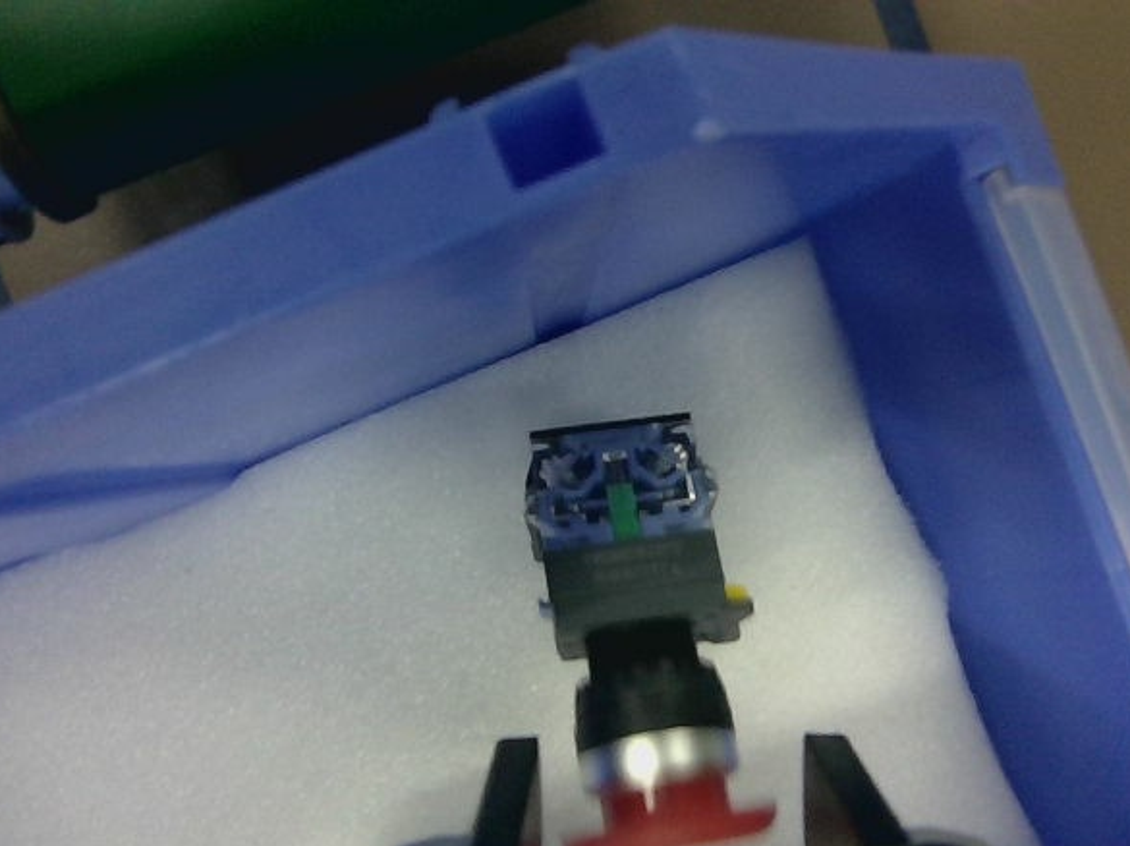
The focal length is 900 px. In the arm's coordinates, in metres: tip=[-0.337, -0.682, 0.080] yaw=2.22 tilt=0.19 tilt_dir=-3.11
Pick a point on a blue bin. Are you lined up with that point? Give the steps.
Blue bin: at (671, 155)
Going straight down, the gripper lands at: (670, 787)
Offset right in the image: about -0.011 m
Offset up in the image: about 0.087 m
Image right, in the arm's axes = (cos(yaw), sin(yaw)) = (cos(2.22), sin(2.22)) = (-0.605, 0.797)
Image up, in the arm's axes = (-sin(yaw), cos(yaw)) = (-0.797, -0.605)
Move = offset right * image right + offset up * image up = -0.011 * (-0.605, 0.797) + 0.087 * (-0.797, -0.605) = (-0.063, -0.061) m
New position = tip + move = (-0.337, -0.682) + (-0.063, -0.061) = (-0.400, -0.743) m
Distance to move = sqrt((-0.063)^2 + (-0.061)^2) = 0.088 m
Lined up (within 0.02 m)? 0.088 >= 0.02, so no
